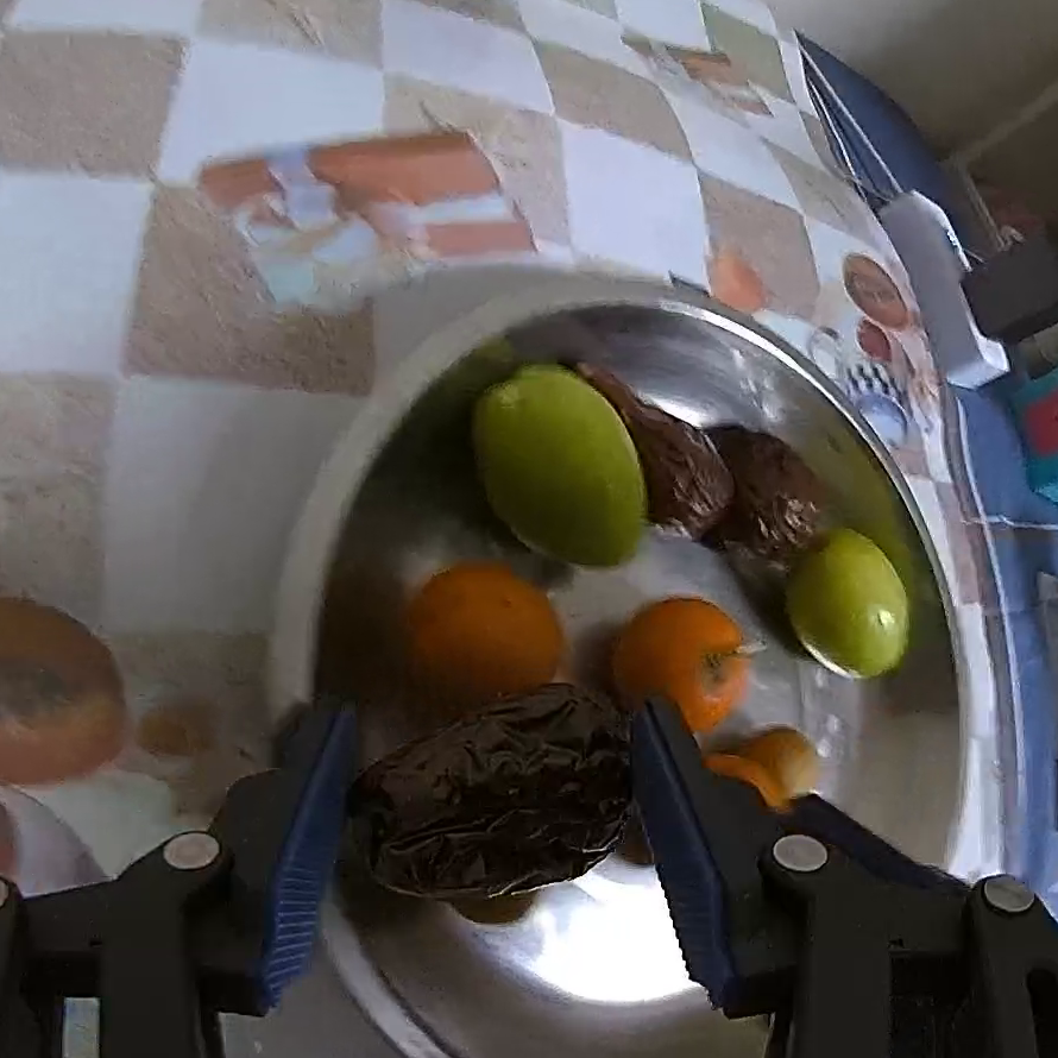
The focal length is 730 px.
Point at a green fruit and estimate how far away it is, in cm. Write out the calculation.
Location: (555, 453)
Edge pixels: (507, 380), (615, 563)
Span in the image = sqrt((615 - 507)^2 + (563 - 380)^2) = 212 px
Actual span: about 5.1 cm
Depth = focal length * actual span / span in the image = 730 * 5.1 / 212 = 17.6 cm
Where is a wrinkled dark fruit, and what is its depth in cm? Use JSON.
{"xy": [516, 797], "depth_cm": 11.5}
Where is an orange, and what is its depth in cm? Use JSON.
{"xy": [681, 652], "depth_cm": 16.9}
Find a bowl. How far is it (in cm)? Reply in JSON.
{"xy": [568, 1022], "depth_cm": 15.1}
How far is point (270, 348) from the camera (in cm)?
17.6
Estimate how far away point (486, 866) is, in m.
0.11
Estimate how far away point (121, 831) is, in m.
0.13
